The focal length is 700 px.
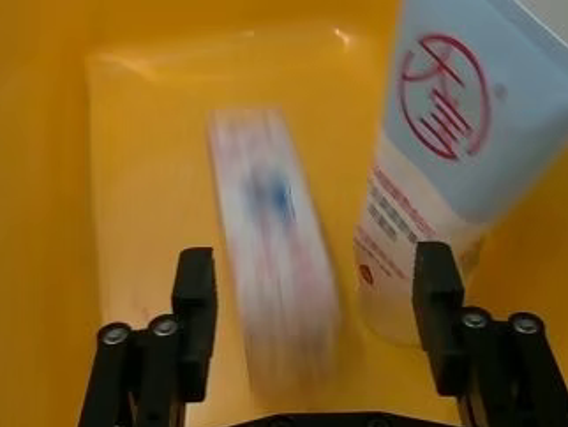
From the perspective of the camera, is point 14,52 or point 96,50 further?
point 96,50

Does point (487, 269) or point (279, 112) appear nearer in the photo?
point (487, 269)

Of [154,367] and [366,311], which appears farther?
[366,311]

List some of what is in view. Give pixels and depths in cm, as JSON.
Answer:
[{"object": "yellow basket", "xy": [37, 89], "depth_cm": 30.9}]

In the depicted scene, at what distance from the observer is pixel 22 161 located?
27.3cm

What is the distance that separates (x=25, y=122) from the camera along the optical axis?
286 millimetres

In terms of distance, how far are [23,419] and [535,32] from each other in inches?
7.19

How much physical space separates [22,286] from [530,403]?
17.4cm

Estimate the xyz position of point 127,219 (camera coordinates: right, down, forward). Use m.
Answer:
(-0.076, 0.003, 0.340)

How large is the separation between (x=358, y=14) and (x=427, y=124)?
0.192 metres

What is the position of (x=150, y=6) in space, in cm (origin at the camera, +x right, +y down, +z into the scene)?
(-6.9, -10.8, 35.5)

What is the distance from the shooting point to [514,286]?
0.834ft

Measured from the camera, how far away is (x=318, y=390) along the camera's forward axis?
0.283 meters

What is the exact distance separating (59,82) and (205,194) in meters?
0.091

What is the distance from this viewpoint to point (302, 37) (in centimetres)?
38.0

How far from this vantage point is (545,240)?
0.764ft

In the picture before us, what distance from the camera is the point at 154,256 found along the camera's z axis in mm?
330

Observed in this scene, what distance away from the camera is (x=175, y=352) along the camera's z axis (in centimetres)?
14.8
